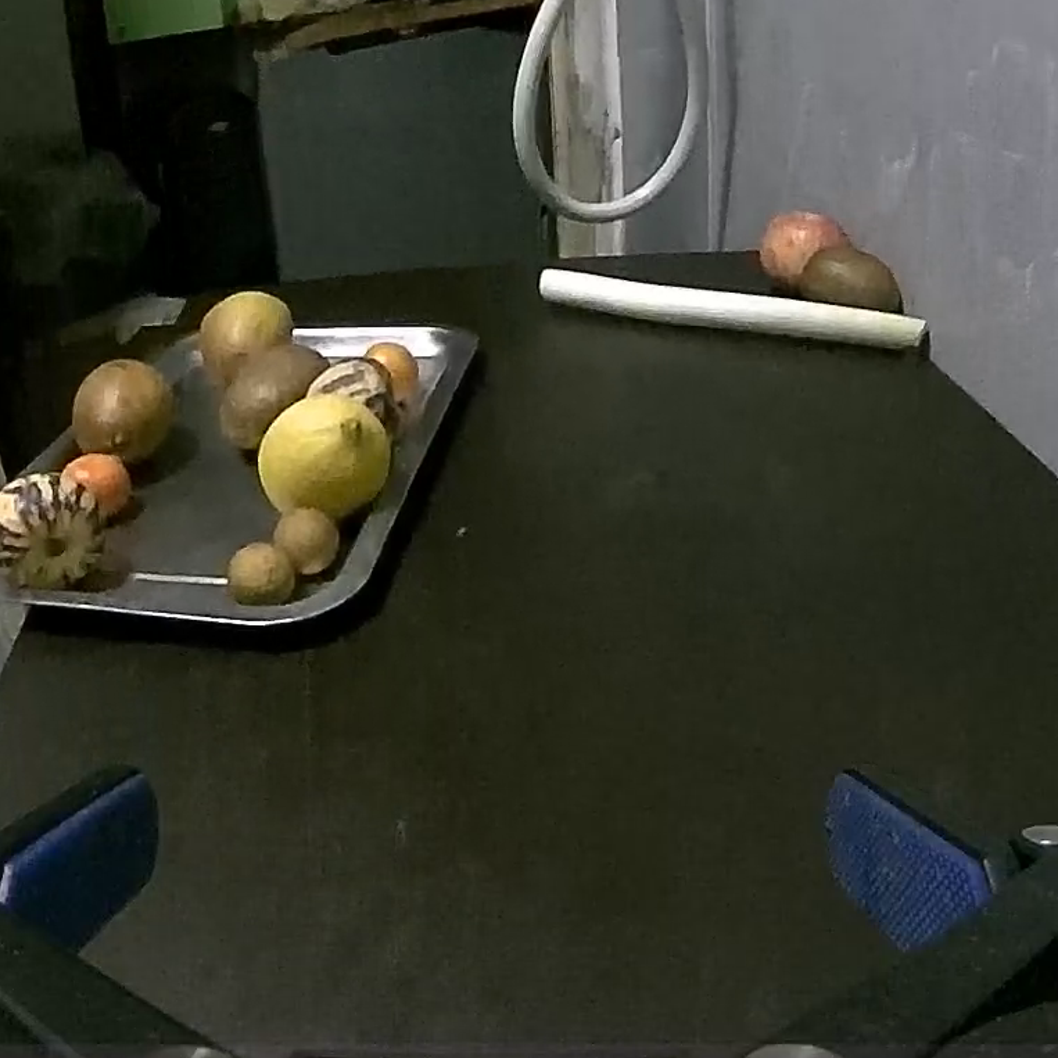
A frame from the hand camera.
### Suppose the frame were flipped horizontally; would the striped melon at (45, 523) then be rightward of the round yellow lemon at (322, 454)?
yes

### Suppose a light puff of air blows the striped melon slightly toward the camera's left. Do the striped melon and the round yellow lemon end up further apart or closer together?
further apart

